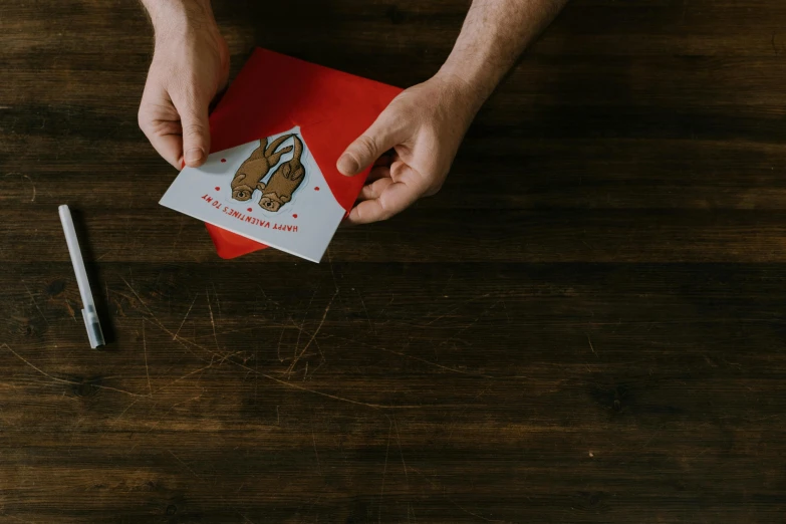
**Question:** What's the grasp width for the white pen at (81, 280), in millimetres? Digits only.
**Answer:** 9

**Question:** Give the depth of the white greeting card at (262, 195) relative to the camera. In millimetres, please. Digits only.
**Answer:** 571

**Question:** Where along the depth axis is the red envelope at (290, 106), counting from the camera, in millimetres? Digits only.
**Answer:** 618

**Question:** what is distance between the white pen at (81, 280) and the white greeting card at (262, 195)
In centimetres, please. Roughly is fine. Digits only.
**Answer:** 17

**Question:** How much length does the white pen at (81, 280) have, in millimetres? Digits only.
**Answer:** 123

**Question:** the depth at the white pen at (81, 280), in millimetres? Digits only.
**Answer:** 579

